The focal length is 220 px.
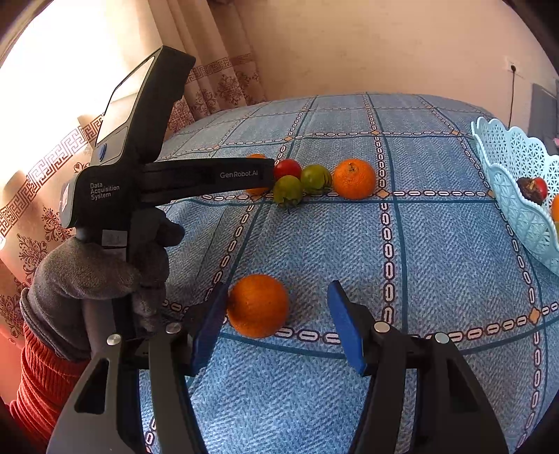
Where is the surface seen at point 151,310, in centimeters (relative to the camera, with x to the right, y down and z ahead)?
(-7.9, 5.0, 11.2)

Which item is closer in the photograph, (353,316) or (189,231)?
(353,316)

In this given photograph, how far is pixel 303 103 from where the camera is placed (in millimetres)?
417

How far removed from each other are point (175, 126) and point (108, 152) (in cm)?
62.0

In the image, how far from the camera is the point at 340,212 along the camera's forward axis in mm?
179

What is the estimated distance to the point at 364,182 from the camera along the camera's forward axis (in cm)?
16.3

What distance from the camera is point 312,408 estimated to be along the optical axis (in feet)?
0.28

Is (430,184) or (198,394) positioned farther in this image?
(430,184)

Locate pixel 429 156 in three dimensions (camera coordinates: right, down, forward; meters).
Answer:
(0.177, -0.086, 0.193)

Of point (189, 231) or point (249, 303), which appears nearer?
point (249, 303)

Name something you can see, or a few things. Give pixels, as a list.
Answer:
- pale blue lattice basket [513, 195]

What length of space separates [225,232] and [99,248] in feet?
0.42

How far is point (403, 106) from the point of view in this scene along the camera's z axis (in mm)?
310

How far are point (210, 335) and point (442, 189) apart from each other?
22.0 cm

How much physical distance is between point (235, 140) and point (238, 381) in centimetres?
33.3

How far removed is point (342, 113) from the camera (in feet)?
1.06

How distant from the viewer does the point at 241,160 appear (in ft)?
0.42

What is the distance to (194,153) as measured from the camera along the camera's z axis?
0.34 meters
